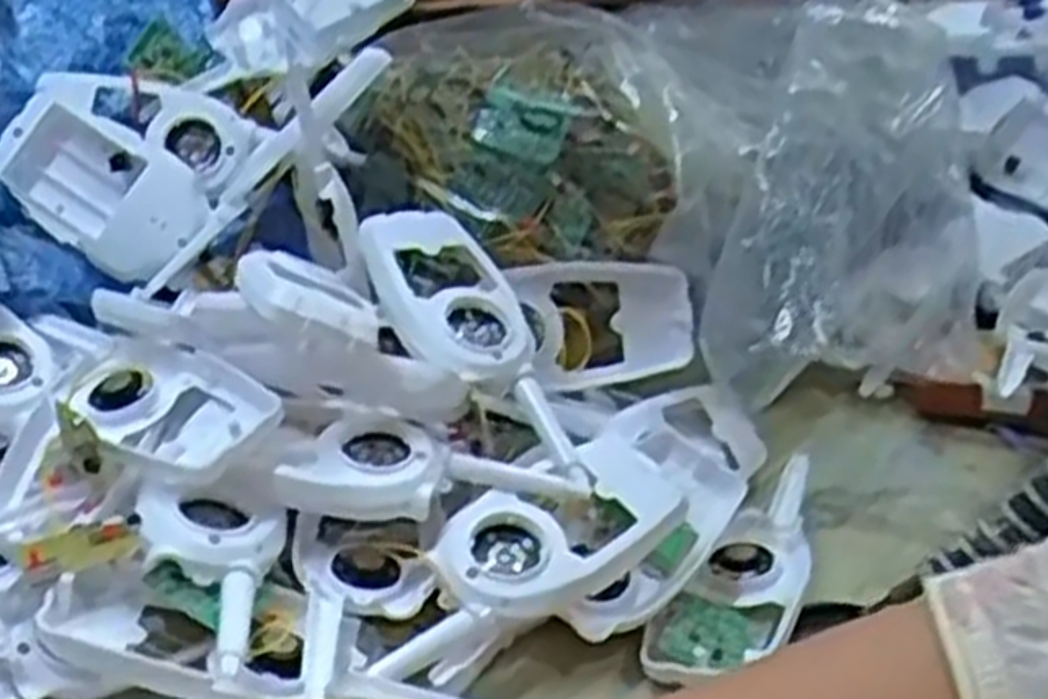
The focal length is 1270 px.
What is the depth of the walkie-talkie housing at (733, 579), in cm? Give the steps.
Opposite edges: (809, 459), (641, 666)
Actual size ≈ 11.4 cm
Size in the image = √((809 - 641)² + (666 - 459)²) = 267 px
Distance from the camera = focal length × actual size / size in the image = 1270 × 11.4 / 267 = 54.2 cm
